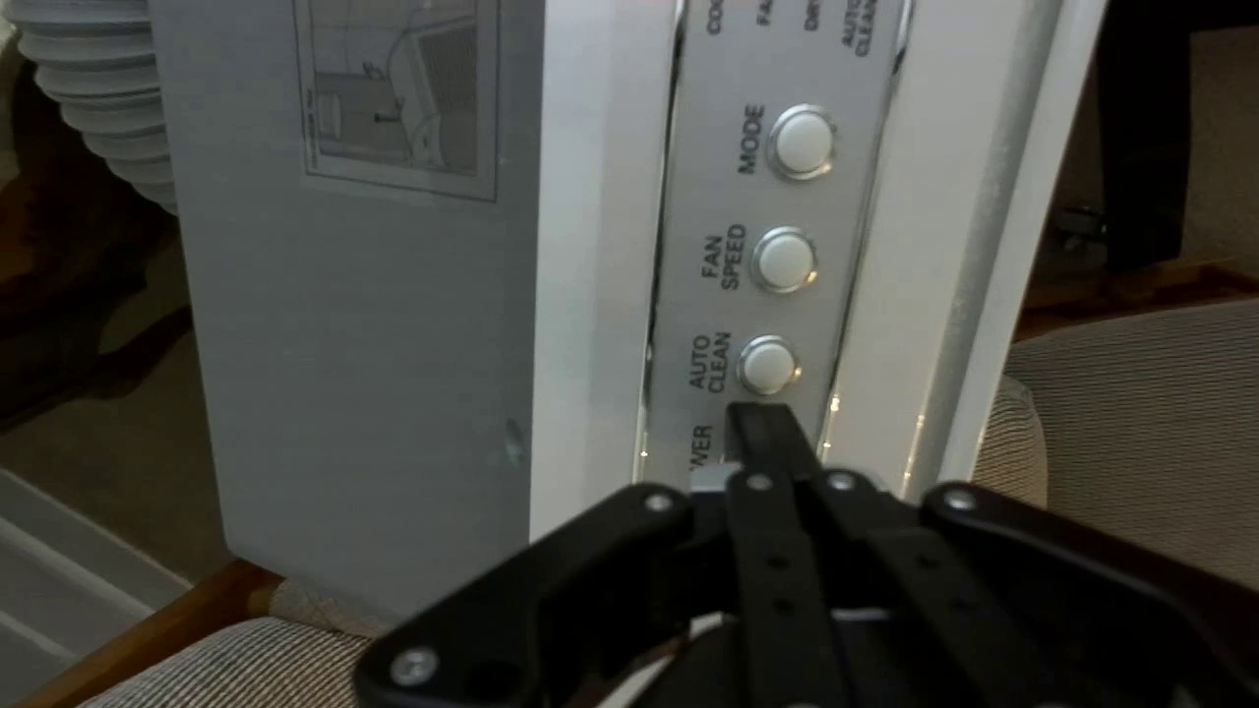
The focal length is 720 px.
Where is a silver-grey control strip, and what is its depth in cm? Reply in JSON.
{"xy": [784, 72], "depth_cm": 14.8}
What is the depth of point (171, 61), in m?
0.195
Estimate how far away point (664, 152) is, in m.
0.152
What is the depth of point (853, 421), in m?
0.180
